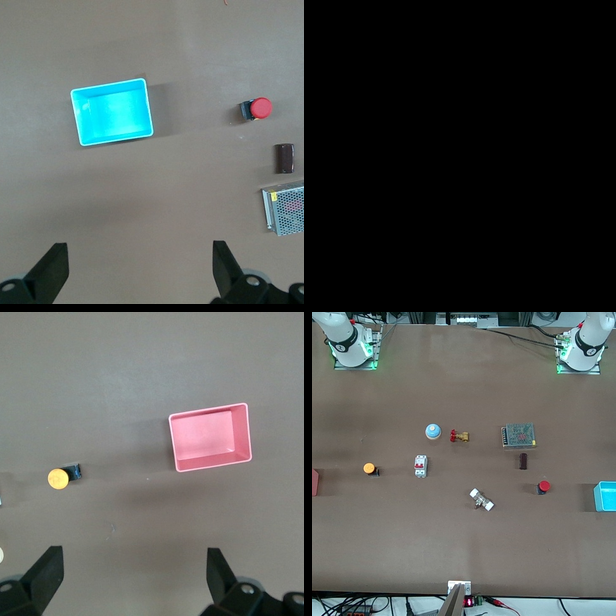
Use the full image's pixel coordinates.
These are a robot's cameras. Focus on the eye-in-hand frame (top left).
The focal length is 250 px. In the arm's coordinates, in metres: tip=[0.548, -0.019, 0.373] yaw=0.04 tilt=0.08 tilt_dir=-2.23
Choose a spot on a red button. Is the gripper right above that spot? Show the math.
Red button: at (256, 109)
Spot straight below the gripper: (161, 157)
Gap right in the picture ≈ 0.180 m
Gap up in the picture ≈ 0.096 m
Picture right, in the arm's axes = (cos(yaw), sin(yaw)) = (cos(0.04), sin(0.04)) = (0.999, 0.040)
Picture up, in the arm's axes = (-sin(yaw), cos(yaw)) = (-0.040, 0.999)
Move = gap right × picture right + gap up × picture up = 0.180 × (0.999, 0.040) + 0.096 × (-0.040, 0.999) = (0.176, 0.103) m
Target = tip + move = (0.548, -0.019) + (0.176, 0.103) = (0.724, 0.084) m
Length of the move = √(0.176² + 0.103²) = 0.204 m
Lined up (within 0.02 m)? 0.204 ≥ 0.02, so no
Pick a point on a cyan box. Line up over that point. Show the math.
Cyan box: at (112, 112)
Spot straight below the gripper: (161, 157)
Gap right in the picture ≈ -0.104 m
Gap up in the picture ≈ 0.100 m
Picture right, in the arm's axes = (cos(yaw), sin(yaw)) = (cos(0.04), sin(0.04)) = (0.999, 0.040)
Picture up, in the arm's axes = (-sin(yaw), cos(yaw)) = (-0.040, 0.999)
Move = gap right × picture right + gap up × picture up = -0.104 × (0.999, 0.040) + 0.100 × (-0.040, 0.999) = (-0.108, 0.096) m
Target = tip + move = (0.548, -0.019) + (-0.108, 0.096) = (0.440, 0.077) m
Length of the move = √((-0.108)² + 0.096²) = 0.144 m
Lined up already (within 0.02 m)? 0.144 ≥ 0.02, so no
